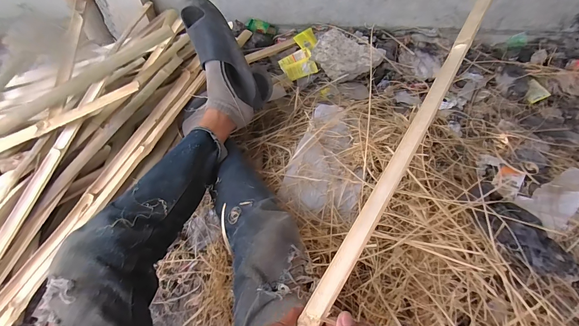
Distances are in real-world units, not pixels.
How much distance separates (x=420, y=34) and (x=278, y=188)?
2.760 feet

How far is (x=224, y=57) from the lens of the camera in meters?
0.704

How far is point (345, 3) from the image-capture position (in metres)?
1.038

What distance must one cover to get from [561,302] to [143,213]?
907 millimetres

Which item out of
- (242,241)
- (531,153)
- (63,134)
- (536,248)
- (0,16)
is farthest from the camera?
(0,16)

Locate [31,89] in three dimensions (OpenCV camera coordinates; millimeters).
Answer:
(-832, -237, 945)

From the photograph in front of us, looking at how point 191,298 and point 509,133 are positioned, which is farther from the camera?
point 509,133

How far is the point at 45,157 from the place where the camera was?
2.393ft

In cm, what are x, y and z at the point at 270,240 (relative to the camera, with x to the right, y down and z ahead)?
(-3.0, 12.4, 46.9)

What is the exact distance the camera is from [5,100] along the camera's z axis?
2.898 ft

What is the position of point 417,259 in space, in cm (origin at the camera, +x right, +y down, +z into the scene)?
(28.1, 21.0, 64.1)

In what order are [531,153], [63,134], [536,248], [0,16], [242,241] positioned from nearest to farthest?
[242,241]
[536,248]
[63,134]
[531,153]
[0,16]

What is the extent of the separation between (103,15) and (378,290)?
126.6cm

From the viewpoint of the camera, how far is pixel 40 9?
1.176m

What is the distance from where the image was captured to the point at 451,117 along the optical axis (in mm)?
951

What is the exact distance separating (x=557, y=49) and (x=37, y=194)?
1.691 meters

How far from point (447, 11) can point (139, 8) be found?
3.595ft

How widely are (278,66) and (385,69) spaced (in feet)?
1.286

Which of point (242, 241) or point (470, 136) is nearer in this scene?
point (242, 241)

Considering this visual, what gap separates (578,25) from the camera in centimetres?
105.1

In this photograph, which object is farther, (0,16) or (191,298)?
(0,16)

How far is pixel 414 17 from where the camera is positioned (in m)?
1.069

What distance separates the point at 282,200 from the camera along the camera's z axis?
713 millimetres
